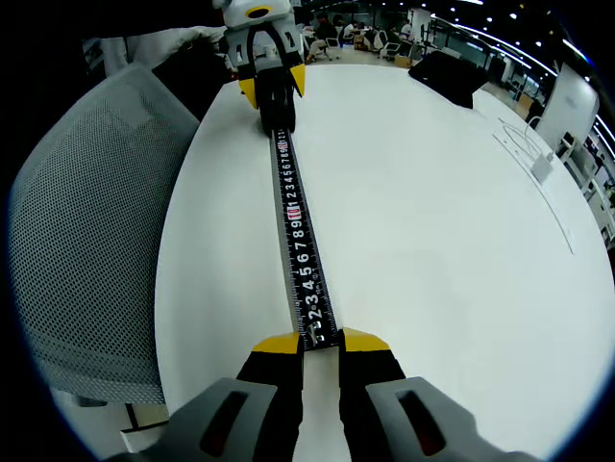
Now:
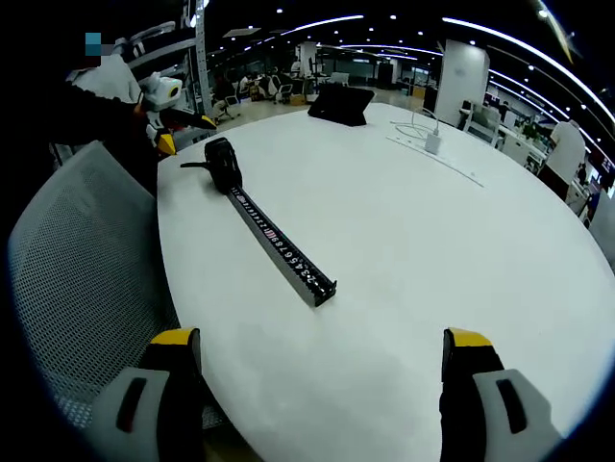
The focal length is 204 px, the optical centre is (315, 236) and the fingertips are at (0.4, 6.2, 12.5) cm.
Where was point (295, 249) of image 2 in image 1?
[315, 254]
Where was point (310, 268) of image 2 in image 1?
[322, 295]
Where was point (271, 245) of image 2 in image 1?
[285, 234]
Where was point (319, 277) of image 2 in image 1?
[326, 318]
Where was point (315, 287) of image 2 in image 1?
[312, 332]
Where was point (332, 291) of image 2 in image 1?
[332, 345]
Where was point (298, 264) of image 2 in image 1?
[309, 280]
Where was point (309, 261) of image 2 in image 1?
[324, 284]
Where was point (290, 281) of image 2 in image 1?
[289, 298]
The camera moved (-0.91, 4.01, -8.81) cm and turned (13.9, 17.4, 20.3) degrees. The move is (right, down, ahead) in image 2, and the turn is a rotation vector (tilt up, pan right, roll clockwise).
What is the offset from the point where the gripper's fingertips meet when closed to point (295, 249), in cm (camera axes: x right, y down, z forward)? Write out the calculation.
In image 1: (315, 254)
Lens distortion: small
Without the rotation = (315, 254) rotated by (-13.9, -17.4, -20.3) degrees = (267, 318)
Shift in y = 318 - 249 = 69 px
Pixels from centre = 318 - 236 = 82 px
Depth = (focal length * move down - pixels from centre * move ahead) / shift = (204 * 4.01 - 82 * (-8.81)) / 69 = (818.04 - (-722.42)) / 69 = 1540.46 / 69 = 22.3 cm
Right of the camera = (x - centre x) * depth / focal length = (295 - 315) * 22.3 / 204 = -2.2 cm
Down from the camera = (y - centre y) * depth / focal length = (249 - 236) * 22.3 / 204 = 1.4 cm
From the fingertips = (right, down, depth) - fingertips = (-2.2, 1.4, 22.3) - (0.4, 6.2, 12.5) = (-2.6, -4.8, 9.8) cm
Between the fingers? no
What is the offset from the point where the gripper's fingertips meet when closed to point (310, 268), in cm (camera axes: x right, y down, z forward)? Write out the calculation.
In image 1: (322, 295)
Lens distortion: small
Without the rotation = (322, 295) rotated by (-13.9, -17.4, -20.3) degrees = (290, 360)
Shift in y = 360 - 268 = 92 px
Pixels from centre = 360 - 236 = 124 px
Depth = (focal length * move down - pixels from centre * move ahead) / shift = (204 * 4.01 - 124 * (-8.81)) / 92 = (818.04 - (-1092.44)) / 92 = 1910.48 / 92 = 20.8 cm
Right of the camera = (x - centre x) * depth / focal length = (310 - 315) * 20.8 / 204 = -0.5 cm
Down from the camera = (y - centre y) * depth / focal length = (268 - 236) * 20.8 / 204 = 3.3 cm
From the fingertips = (right, down, depth) - fingertips = (-0.5, 3.3, 20.8) - (0.4, 6.2, 12.5) = (-0.9, -2.9, 8.3) cm
Between the fingers? no
